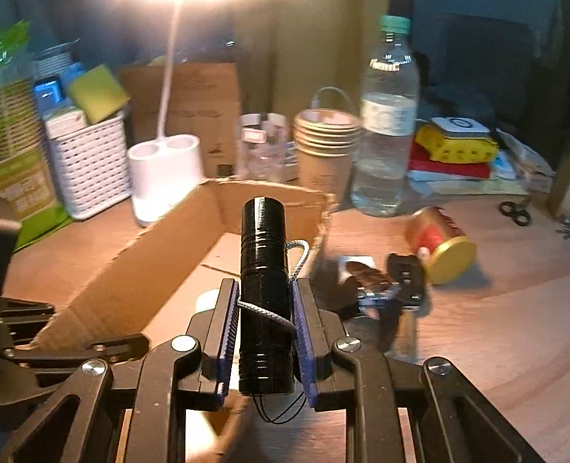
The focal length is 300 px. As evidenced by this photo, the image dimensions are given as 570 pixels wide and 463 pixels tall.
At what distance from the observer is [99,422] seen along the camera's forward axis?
0.157ft

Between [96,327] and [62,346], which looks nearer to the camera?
[62,346]

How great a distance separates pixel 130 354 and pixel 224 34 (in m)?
0.424

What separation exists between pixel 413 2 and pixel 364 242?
48.3 cm

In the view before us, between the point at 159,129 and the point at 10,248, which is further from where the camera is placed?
the point at 159,129

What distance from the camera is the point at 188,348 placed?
0.075 meters

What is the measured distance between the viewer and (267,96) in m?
0.460

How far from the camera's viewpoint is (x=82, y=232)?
12.04 inches

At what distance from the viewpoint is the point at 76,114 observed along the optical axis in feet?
0.829

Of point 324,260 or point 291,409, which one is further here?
point 324,260

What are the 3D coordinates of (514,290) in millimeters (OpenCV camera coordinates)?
(253, 70, 256)

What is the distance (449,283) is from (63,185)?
0.451 metres

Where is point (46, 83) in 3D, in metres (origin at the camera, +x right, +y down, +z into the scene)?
(-0.389, -0.237, 0.332)

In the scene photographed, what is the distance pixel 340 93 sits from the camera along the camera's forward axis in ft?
1.427

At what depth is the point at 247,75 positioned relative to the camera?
0.425m

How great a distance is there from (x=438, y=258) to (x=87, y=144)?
0.387 metres

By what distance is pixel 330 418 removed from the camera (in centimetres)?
17.5
